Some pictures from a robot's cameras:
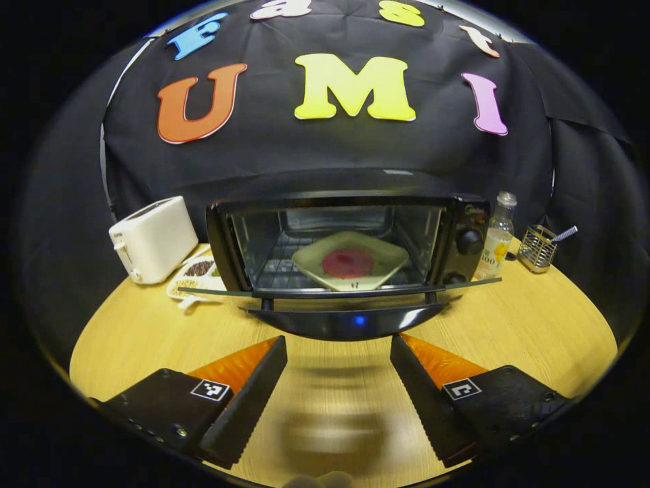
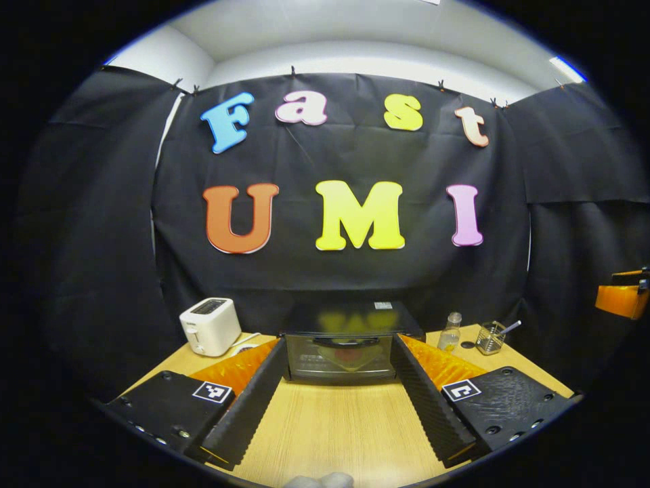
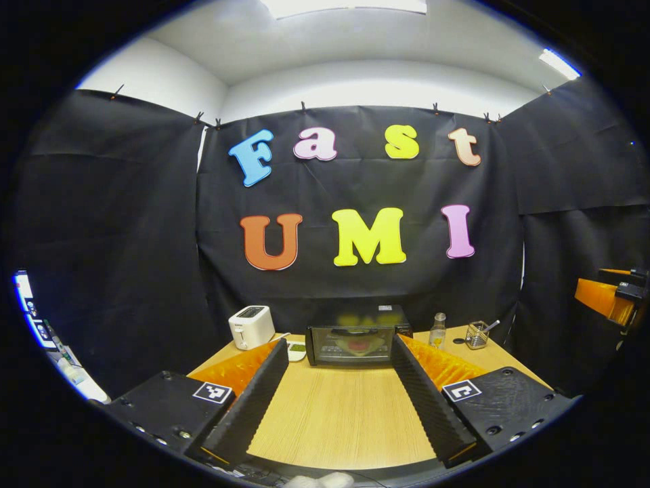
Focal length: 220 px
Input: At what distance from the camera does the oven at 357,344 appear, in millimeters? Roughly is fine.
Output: Approximately 585 mm.
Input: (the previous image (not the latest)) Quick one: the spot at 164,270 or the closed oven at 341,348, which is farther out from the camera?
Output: The spot at 164,270.
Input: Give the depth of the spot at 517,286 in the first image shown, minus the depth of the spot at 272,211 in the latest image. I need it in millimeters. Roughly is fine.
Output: -716 mm.
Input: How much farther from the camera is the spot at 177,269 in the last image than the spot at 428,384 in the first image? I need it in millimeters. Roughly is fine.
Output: 703 mm.
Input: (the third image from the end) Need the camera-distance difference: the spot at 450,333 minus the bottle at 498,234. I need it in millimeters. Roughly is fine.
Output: Approximately -39 mm.
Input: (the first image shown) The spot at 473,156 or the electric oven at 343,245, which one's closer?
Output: The electric oven at 343,245.
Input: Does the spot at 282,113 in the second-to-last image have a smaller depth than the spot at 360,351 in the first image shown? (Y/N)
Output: N.
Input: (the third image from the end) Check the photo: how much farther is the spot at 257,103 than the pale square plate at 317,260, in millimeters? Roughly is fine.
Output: Approximately 118 mm.
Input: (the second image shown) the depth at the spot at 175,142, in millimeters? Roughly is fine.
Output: Approximately 662 mm.
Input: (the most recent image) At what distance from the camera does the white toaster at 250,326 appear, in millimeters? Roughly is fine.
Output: Approximately 696 mm.
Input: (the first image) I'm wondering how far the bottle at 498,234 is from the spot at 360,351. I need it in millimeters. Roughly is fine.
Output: Approximately 293 mm.
